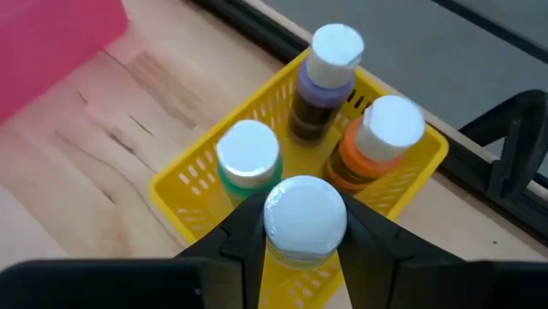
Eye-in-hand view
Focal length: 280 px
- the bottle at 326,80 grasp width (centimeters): 3.1
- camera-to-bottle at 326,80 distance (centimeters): 15.1
